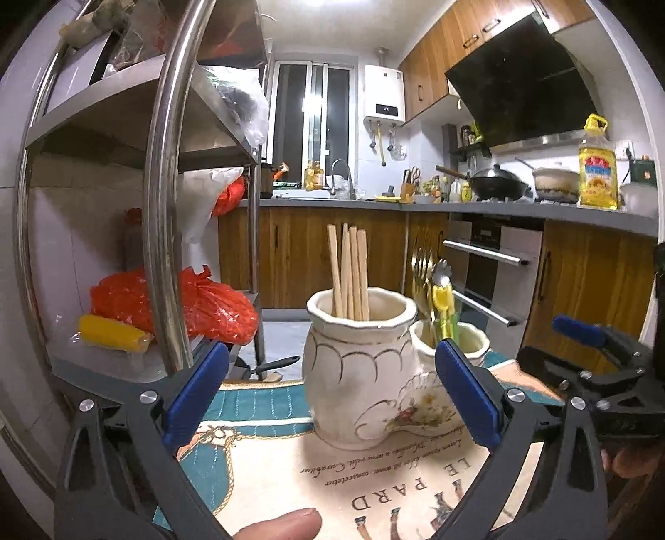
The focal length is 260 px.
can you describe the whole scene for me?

it's a kitchen seen from low down, with a black gripper with blue pads reaching in over a printed mat. on the mat is a white ceramic holder with wooden sticks and cutlery in it, and a metal rack with bags stands on the left. behind that are wood-fronted cabinets and a grey counter with pans on it.

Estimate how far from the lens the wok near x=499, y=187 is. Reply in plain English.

Measured from the camera, the wok near x=499, y=187 is 1.029 m away.

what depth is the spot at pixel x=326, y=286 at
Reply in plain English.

The spot at pixel x=326, y=286 appears at a camera distance of 1.649 m.

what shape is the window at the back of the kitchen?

a tall rectangle

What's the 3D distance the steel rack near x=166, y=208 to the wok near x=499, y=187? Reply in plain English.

The wok near x=499, y=187 lies at a distance from the steel rack near x=166, y=208 of about 1.354 m.

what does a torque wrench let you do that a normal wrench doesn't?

it lets you tighten a bolt to a specific set torque.

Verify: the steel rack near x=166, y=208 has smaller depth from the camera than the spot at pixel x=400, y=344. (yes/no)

No

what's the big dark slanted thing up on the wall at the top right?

it's a range hood.

